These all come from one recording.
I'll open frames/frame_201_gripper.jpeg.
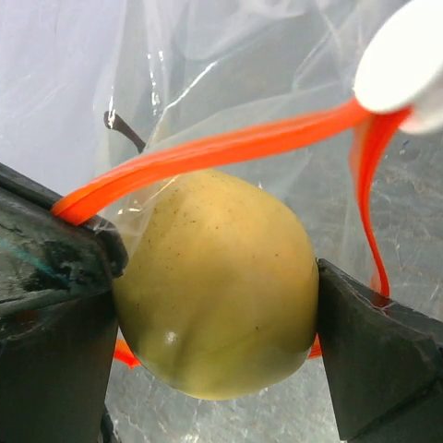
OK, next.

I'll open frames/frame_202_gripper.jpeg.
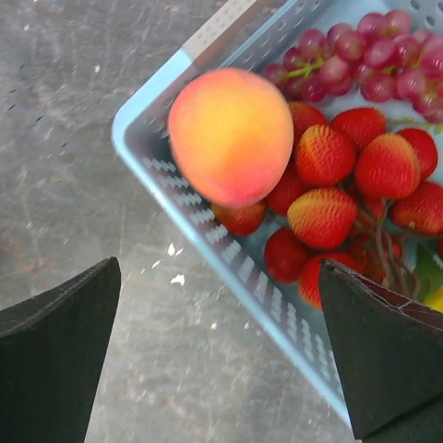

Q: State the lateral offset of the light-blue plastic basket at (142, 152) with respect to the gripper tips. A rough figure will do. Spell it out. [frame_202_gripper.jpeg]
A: left five centimetres
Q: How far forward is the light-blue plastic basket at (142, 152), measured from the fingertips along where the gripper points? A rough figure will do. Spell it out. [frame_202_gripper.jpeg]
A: nine centimetres
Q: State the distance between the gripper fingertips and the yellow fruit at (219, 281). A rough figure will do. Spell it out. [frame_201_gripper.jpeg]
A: five centimetres
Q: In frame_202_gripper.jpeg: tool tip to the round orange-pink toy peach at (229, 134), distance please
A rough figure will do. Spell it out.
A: eight centimetres
